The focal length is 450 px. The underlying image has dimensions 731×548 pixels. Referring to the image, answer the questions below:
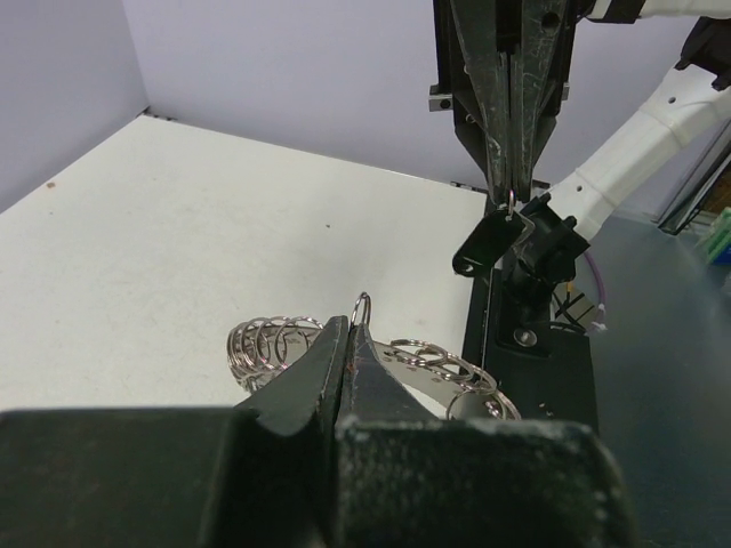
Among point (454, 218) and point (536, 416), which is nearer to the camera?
point (536, 416)

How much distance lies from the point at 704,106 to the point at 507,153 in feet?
1.177

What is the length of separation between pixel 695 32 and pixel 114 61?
88.4cm

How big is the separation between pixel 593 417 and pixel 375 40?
2.121ft

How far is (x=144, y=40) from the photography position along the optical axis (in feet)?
2.778

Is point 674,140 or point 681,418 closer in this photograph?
point 674,140

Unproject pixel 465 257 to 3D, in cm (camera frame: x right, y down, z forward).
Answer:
(5.8, -1.2, 25.5)

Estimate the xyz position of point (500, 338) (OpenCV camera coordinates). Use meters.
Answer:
(0.177, 0.076, 0.577)

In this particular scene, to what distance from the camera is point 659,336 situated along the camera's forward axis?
0.609 meters

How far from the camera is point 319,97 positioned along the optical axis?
0.831 metres

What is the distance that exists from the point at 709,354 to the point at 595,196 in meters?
0.299

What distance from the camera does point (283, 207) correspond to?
0.732 metres

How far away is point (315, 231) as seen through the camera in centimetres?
69.6

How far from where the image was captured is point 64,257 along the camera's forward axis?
0.612 m

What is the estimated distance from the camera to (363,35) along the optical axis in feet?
2.422

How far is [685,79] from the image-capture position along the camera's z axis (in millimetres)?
436

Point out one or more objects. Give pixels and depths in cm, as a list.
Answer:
- black-headed key (489, 241): 24.2 cm
